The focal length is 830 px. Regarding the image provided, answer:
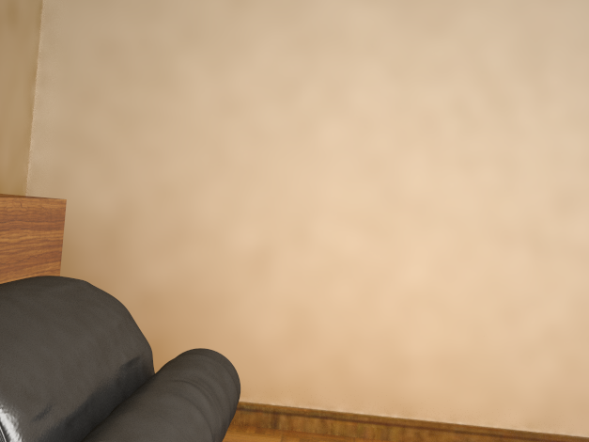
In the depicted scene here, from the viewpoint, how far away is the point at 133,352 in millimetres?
1235

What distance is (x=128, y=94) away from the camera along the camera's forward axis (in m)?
3.53

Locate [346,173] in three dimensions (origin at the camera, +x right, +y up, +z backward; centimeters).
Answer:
(22, 20, -349)

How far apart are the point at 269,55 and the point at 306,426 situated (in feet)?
5.15

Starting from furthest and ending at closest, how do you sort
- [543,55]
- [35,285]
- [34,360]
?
1. [543,55]
2. [35,285]
3. [34,360]

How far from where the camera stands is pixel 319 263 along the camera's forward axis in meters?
3.50

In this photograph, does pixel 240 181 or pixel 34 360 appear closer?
pixel 34 360

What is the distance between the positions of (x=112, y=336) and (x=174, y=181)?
237cm

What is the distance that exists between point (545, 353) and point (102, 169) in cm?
201

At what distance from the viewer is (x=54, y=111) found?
354cm

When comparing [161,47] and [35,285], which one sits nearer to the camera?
[35,285]

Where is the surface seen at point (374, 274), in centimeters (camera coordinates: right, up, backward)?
(33, -22, -349)

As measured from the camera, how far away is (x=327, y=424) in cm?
350

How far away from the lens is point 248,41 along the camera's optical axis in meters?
3.50

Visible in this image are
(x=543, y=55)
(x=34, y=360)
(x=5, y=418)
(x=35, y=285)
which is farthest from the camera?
(x=543, y=55)

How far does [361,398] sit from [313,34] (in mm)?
1540

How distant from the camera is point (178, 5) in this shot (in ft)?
11.5

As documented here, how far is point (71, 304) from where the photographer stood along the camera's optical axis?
1.17 m

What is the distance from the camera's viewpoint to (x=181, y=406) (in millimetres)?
980

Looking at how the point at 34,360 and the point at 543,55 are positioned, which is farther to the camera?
the point at 543,55

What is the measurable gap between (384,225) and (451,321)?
0.48 meters

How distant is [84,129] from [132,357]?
248 centimetres

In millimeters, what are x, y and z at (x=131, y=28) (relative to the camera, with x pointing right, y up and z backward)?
(-698, 825, -3520)
